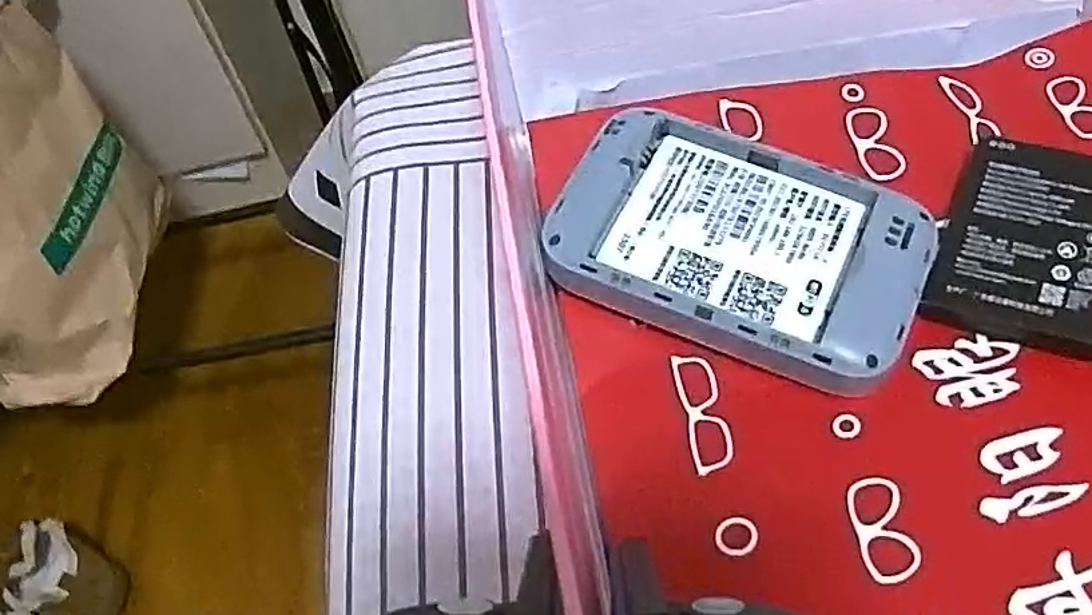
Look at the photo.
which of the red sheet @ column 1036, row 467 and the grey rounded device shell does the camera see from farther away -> grey rounded device shell
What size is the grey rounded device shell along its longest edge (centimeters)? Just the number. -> 9.9
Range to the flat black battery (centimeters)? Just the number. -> 24.2
